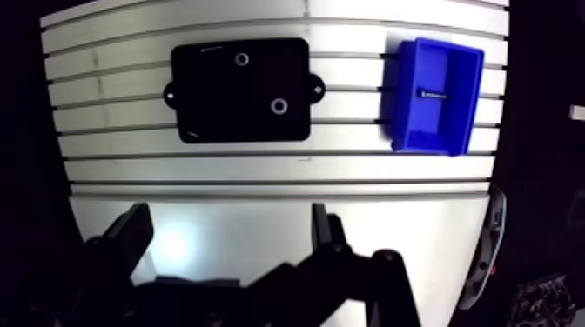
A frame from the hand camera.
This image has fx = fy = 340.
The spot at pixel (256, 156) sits 52 cm from the camera.
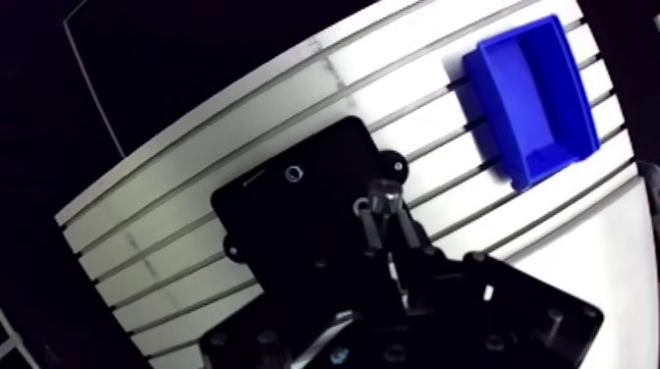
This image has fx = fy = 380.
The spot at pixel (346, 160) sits 42 cm from the camera.
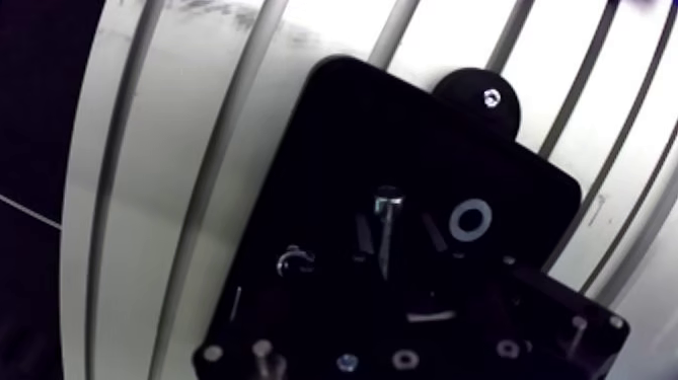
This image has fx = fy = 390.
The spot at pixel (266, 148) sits 17 cm from the camera.
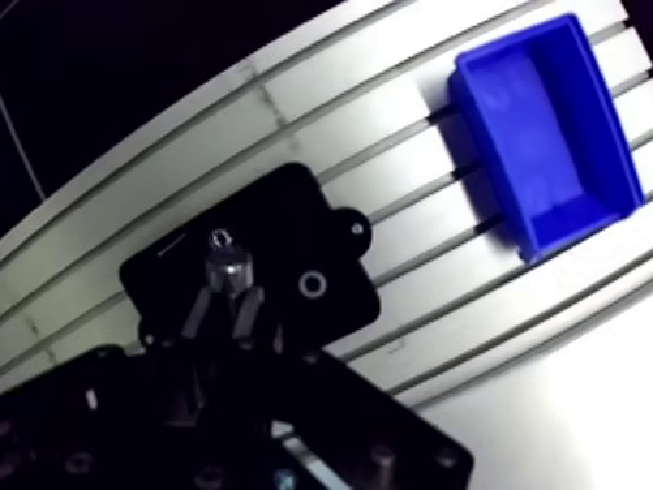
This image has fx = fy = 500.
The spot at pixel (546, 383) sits 42 cm from the camera.
